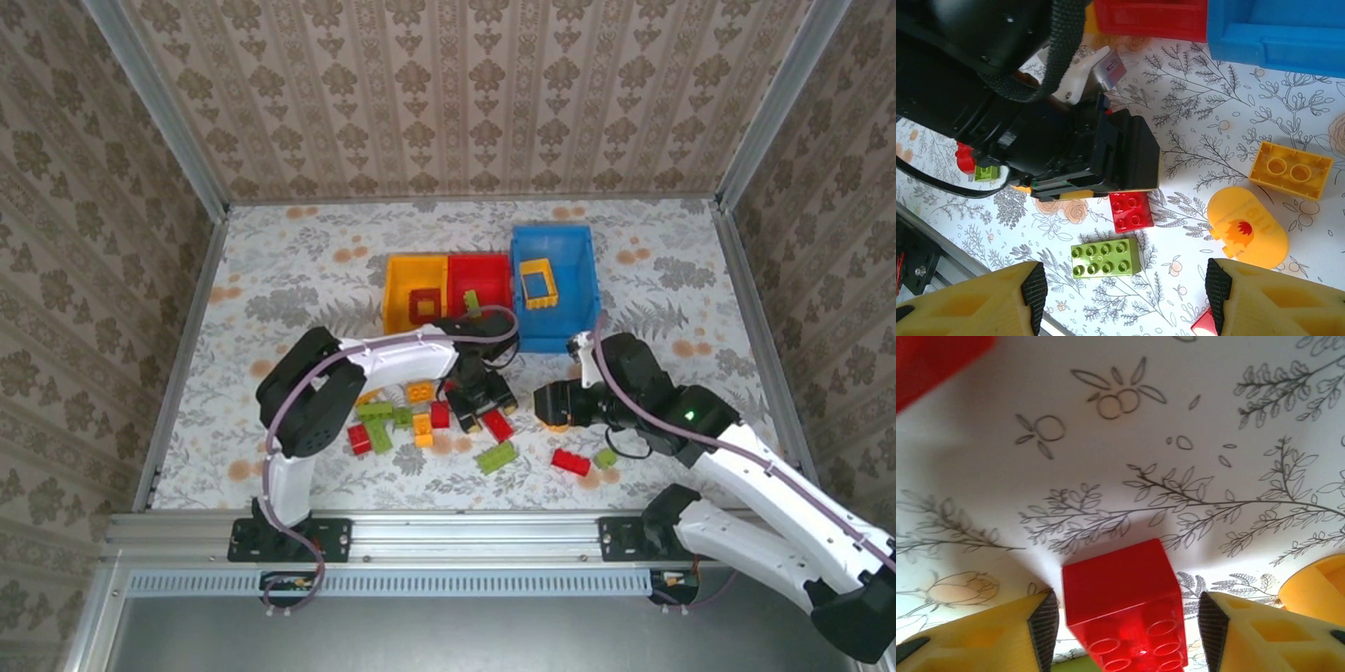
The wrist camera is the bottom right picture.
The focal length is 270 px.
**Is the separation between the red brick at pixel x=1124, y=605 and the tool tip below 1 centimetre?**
No

